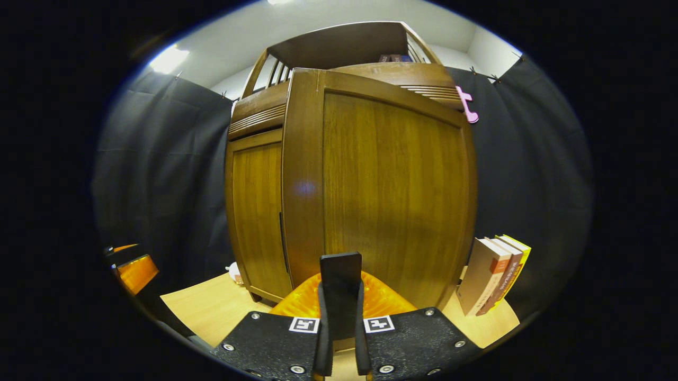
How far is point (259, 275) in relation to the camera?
0.336 m

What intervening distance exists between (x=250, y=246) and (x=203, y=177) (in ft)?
2.728

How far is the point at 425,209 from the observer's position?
184 millimetres

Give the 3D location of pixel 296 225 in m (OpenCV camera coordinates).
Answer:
(-0.038, 0.029, 0.139)

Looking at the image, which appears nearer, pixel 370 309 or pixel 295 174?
pixel 370 309

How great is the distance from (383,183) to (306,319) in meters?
0.147

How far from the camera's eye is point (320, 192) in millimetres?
146

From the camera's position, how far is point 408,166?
17.2 centimetres

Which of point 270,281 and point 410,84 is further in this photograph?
point 270,281

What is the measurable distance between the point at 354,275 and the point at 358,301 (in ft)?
0.068

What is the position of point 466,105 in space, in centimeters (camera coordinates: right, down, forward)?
(59.2, -47.6, 52.4)

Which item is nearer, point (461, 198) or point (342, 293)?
point (342, 293)

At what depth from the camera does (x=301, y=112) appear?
0.133 meters

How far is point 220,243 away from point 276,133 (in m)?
0.971

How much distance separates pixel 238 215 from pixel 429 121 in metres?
0.418

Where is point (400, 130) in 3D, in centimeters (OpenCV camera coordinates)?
(6.5, -7.8, 16.5)

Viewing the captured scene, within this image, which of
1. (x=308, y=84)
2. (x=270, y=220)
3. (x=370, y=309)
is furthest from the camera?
(x=270, y=220)

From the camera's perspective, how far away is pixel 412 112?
165mm

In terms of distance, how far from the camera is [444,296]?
0.735 feet

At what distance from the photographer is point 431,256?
19.7 cm

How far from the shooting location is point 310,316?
0.230ft

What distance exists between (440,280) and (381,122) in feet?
0.929

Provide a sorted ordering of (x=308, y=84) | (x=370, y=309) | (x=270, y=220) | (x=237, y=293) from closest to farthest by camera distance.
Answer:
(x=370, y=309)
(x=308, y=84)
(x=270, y=220)
(x=237, y=293)
